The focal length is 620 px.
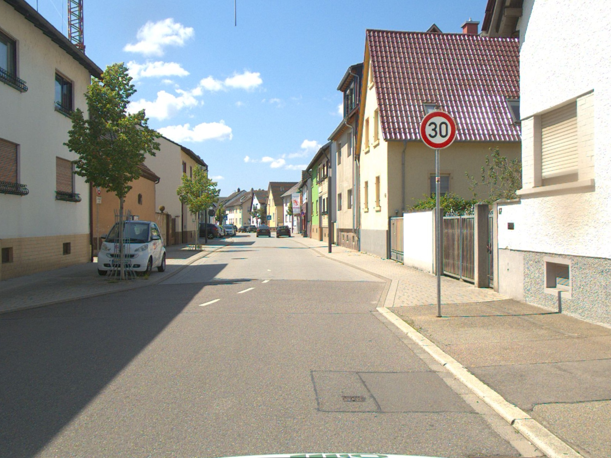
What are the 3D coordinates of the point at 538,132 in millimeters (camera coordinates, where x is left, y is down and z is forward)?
(-3997, -1584, 10579)

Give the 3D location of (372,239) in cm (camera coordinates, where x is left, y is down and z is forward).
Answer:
(-321, 49, 2933)

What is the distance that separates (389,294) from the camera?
1327 cm

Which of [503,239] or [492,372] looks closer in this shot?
[492,372]

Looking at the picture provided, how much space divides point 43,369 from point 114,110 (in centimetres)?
1071

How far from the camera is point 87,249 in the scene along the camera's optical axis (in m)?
23.3

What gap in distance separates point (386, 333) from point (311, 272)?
9861mm

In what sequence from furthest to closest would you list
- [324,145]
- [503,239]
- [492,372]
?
1. [324,145]
2. [503,239]
3. [492,372]

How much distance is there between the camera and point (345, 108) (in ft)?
131

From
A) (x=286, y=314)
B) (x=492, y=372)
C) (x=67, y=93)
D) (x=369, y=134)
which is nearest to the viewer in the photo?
(x=492, y=372)

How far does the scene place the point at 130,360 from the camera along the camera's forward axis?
6.94 meters

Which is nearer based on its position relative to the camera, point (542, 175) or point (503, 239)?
point (542, 175)

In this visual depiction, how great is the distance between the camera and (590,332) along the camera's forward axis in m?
8.10

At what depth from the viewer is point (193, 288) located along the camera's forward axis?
48.1 ft

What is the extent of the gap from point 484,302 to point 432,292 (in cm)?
156

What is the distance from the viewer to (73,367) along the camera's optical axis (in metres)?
6.63

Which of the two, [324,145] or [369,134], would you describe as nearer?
[369,134]

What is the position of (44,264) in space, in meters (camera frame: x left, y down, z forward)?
(7.97, 1.04, 18.86)

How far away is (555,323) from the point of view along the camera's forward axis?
8897 millimetres

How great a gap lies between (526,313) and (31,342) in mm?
7389

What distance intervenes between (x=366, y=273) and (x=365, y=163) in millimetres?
14253

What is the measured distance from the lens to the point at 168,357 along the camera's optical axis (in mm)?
7042

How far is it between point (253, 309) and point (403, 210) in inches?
626
